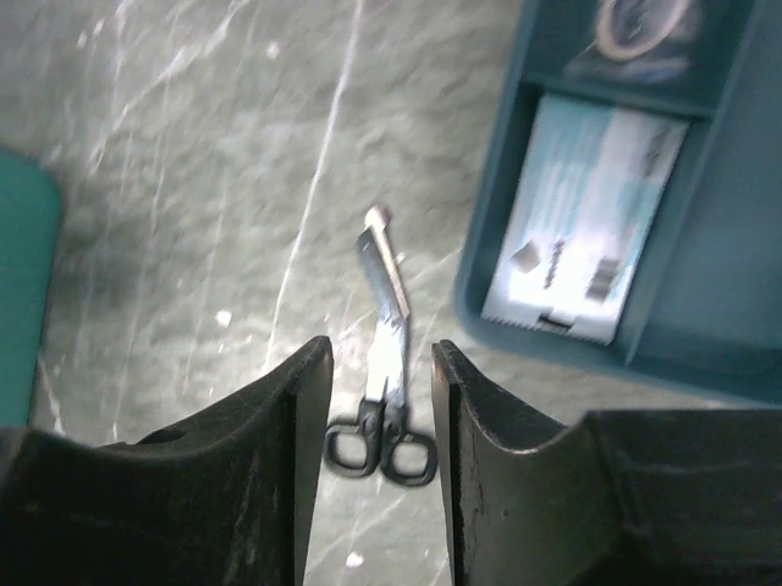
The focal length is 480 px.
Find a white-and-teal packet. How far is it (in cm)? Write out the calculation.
Location: (587, 208)
Edge pixels: (553, 331), (615, 109)
Size in the image = √((615 − 553)² + (331 − 109)²) = 230 px
Real size ≈ 9.8 cm
Depth = focal length × real size / size in the image = 480 × 9.8 / 230 = 20.5 cm
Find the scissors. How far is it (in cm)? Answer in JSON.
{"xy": [381, 281], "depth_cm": 23.1}
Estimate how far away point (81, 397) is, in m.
0.28
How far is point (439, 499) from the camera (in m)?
0.26
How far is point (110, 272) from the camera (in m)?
0.25
